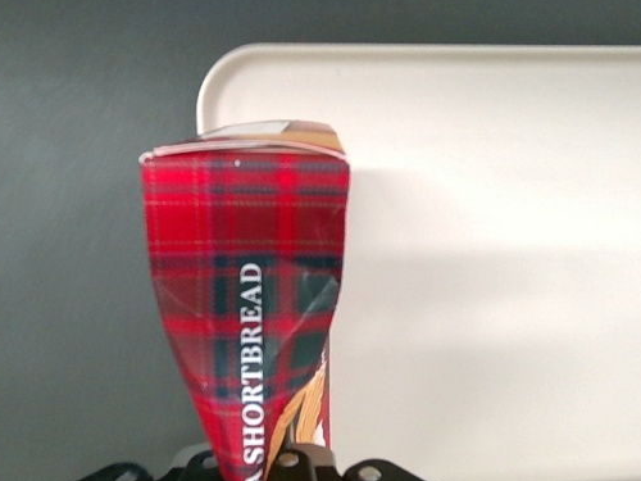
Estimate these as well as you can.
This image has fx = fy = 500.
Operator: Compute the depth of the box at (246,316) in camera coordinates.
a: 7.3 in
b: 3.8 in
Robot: b: 3.8 in
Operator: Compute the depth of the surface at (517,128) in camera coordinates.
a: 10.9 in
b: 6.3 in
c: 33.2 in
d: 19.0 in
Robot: a: 10.9 in
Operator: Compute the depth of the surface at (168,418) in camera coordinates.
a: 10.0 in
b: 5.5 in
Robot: a: 10.0 in
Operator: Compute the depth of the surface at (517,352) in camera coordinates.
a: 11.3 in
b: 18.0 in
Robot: a: 11.3 in
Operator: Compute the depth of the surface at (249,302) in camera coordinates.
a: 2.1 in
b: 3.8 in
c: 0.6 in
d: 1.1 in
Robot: b: 3.8 in
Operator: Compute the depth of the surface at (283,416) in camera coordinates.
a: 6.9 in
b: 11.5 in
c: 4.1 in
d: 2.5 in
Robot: c: 4.1 in
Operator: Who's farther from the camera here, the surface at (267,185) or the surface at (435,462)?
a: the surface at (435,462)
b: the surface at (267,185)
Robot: a: the surface at (435,462)
